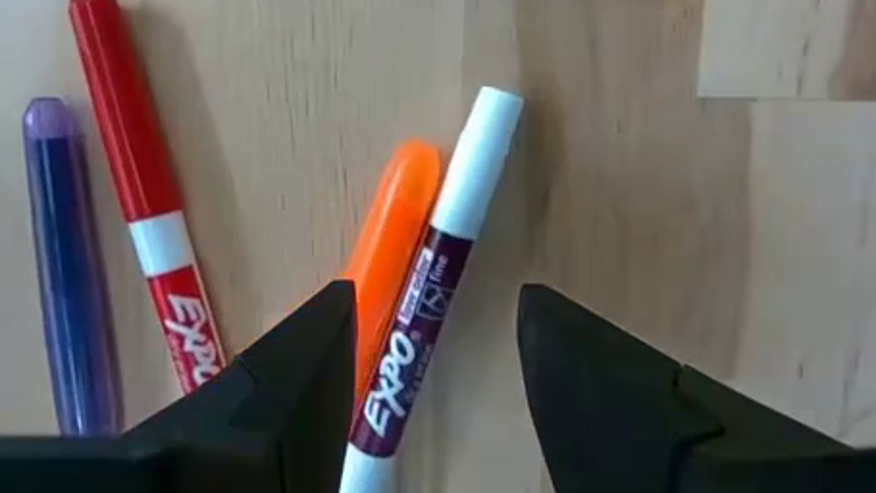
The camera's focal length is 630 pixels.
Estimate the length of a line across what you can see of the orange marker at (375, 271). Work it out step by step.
Actual size: about 1.2 cm
Endpoints: (350, 263), (402, 281)
Size in pixels = sqrt((402 - 350)^2 + (281 - 263)^2) = 55 px
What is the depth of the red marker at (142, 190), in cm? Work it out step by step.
Actual size: about 1.2 cm
Endpoints: (118, 198), (175, 180)
Size in pixels = sqrt((175 - 118)^2 + (198 - 180)^2) = 60 px
Depth = focal length * actual size / size in pixels = 630 * 1.2 / 60 = 12.6 cm
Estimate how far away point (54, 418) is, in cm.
14.7
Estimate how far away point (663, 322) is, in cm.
12.2
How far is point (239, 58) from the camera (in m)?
0.129
